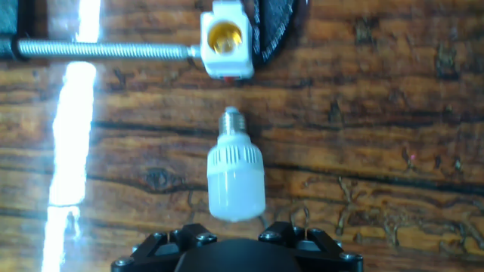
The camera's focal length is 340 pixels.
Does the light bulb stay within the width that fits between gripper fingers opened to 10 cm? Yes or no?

yes

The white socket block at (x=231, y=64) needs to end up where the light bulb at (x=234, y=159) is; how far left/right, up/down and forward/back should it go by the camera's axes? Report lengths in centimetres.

right: 0.3; down: 8.0; back: 0.5

